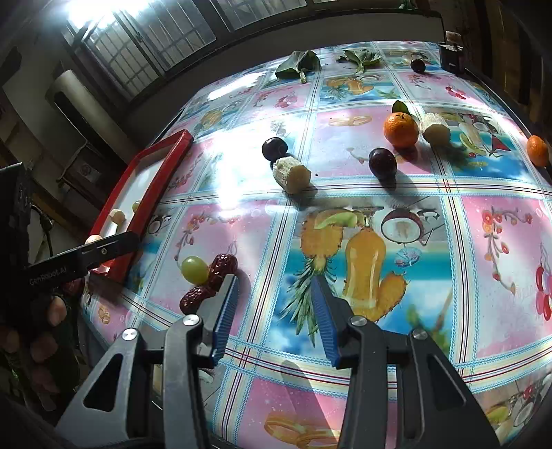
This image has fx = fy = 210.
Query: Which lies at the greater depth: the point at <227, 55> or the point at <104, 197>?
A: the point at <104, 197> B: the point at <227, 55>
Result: A
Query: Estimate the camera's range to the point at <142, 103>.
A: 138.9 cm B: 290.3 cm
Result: A
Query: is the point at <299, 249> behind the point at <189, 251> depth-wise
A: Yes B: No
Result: B
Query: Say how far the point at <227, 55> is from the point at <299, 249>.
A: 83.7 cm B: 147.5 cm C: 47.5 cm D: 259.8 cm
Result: B
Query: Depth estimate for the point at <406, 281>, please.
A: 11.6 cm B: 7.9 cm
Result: A
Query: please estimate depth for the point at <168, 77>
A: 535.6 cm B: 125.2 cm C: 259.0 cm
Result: B
